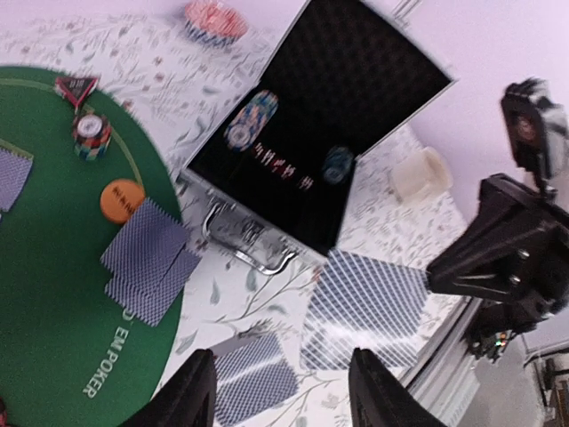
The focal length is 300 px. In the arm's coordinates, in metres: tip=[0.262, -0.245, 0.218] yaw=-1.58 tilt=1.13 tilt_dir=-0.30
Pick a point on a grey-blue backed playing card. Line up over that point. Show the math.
Grey-blue backed playing card: pixel (368, 302)
Going straight down, the gripper lands at: (167, 373)
Gap right in the image ≈ 0.050 m
Gap up in the image ≈ 0.030 m
Image right, in the arm's axes = (cos(yaw), sin(yaw)) = (cos(-1.58), sin(-1.58)) = (-0.009, -1.000)
Image up, in the arm's axes = (-sin(yaw), cos(yaw)) = (1.000, -0.009)
Move = gap right × image right + gap up × image up = 0.050 × (-0.009, -1.000) + 0.030 × (1.000, -0.009) = (0.030, -0.050) m
Goal = tip + move = (0.262, -0.245) + (0.030, -0.050) = (0.292, -0.295) m
Distance to move = √(0.030² + (-0.050)²) = 0.058 m
Lined up already (within 0.02 m)? 0.058 ≥ 0.02, so no
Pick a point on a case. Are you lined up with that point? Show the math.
Case: pixel (348, 79)
Going straight down, the gripper lands at: (167, 373)
Gap right in the image ≈ 0.132 m
Gap up in the image ≈ 0.350 m
Image right, in the arm's axes = (cos(yaw), sin(yaw)) = (cos(-1.58), sin(-1.58)) = (-0.009, -1.000)
Image up, in the arm's axes = (-sin(yaw), cos(yaw)) = (1.000, -0.009)
Move = gap right × image right + gap up × image up = 0.132 × (-0.009, -1.000) + 0.350 × (1.000, -0.009) = (0.349, -0.135) m
Goal = tip + move = (0.262, -0.245) + (0.349, -0.135) = (0.611, -0.380) m
Distance to move = √(0.349² + (-0.135)²) = 0.374 m
Lined up (within 0.02 m)? 0.374 ≥ 0.02, so no
